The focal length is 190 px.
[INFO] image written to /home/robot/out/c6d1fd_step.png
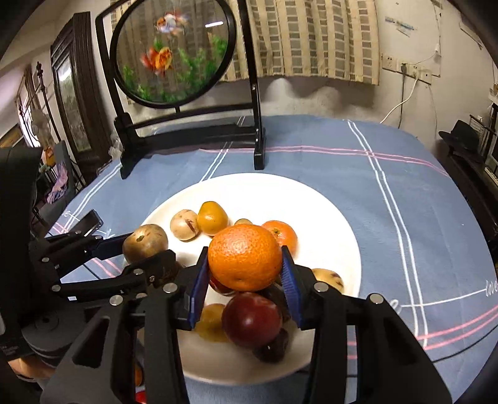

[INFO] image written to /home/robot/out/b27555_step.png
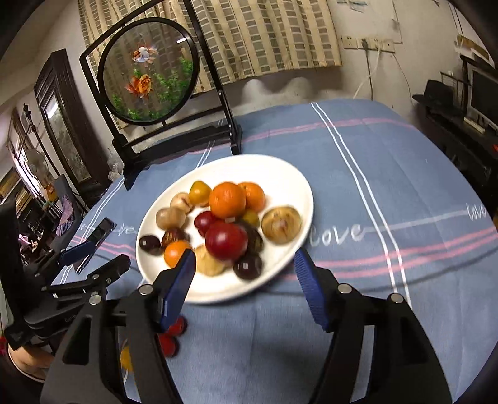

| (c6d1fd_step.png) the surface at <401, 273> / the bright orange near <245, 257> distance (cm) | 18.8 |
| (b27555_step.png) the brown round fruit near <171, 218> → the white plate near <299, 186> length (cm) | 17.9 |
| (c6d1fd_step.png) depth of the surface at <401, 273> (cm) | 14.8 |
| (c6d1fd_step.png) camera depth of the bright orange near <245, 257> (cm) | 9.2 |
